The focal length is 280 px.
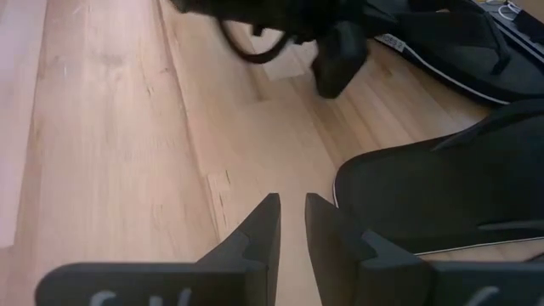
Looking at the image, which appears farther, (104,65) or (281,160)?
(104,65)

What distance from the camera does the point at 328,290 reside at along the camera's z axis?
0.079 metres

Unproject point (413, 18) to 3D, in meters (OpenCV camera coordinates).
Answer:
(0.156, -0.149, 0.300)

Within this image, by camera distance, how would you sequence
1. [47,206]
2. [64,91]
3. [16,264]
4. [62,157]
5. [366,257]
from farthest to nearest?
1. [64,91]
2. [62,157]
3. [47,206]
4. [16,264]
5. [366,257]

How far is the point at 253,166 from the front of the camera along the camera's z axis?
0.784ft

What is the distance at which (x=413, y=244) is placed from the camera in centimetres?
19.2

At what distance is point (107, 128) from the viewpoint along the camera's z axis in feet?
0.833

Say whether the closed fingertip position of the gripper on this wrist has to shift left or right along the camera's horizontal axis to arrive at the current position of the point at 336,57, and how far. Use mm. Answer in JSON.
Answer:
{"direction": "right", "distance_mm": 38}

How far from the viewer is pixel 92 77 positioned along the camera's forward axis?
11.37 inches

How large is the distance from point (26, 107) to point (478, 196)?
15.99 inches

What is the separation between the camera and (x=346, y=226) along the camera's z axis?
7.6cm

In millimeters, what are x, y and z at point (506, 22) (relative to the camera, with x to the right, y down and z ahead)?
(275, -154, 321)

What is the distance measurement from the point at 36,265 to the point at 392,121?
314 mm

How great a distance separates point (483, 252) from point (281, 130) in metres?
0.187

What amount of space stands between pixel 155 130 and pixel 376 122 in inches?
8.32

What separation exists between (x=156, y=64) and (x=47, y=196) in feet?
0.550

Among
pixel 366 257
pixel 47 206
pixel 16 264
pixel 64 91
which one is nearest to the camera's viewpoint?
pixel 366 257

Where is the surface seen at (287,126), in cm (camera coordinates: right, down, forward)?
(1.6, -2.7, 26.4)

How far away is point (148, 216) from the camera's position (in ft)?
0.691

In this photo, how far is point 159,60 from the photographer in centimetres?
30.7

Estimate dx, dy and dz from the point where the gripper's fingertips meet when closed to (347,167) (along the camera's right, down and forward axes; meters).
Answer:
(0.052, -0.008, 0.119)

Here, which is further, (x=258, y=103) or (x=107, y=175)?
(x=258, y=103)

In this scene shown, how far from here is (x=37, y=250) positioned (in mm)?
194

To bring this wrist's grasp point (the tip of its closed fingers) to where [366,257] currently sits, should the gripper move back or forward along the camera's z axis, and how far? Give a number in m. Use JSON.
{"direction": "back", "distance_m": 0.049}

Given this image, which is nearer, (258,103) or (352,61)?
(352,61)

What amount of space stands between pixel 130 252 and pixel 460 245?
9.28 inches

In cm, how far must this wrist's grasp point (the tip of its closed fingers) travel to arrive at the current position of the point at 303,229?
10.9
